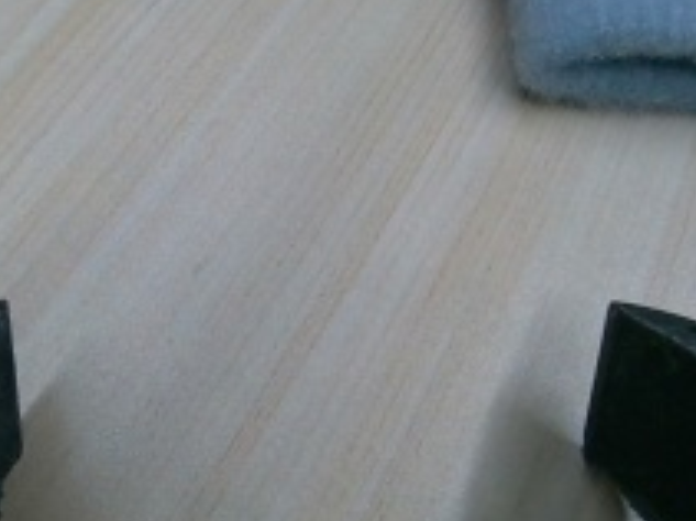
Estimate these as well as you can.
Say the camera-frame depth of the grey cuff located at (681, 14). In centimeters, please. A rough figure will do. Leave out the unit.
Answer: 13
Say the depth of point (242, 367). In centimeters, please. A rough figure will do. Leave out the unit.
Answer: 11
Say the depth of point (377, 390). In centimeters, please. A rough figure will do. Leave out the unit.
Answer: 11
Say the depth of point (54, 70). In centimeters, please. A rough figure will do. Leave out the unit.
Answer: 13
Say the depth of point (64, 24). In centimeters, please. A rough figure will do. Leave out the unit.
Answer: 14
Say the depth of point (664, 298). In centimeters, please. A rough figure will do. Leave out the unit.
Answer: 12
